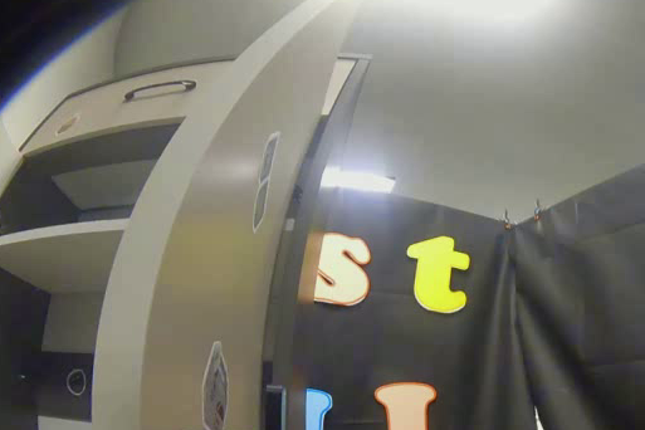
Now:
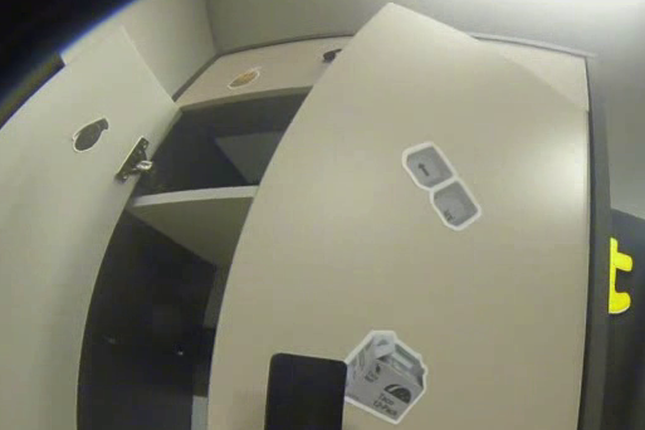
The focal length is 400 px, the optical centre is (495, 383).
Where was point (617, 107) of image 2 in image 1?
[460, 107]
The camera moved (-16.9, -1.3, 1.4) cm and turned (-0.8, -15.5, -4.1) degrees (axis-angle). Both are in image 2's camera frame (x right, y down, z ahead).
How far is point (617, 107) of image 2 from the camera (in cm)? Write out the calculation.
Match in image 1: (460, 107)
Lens distortion: too large to triangulate
Depth ≈ 96.9 cm
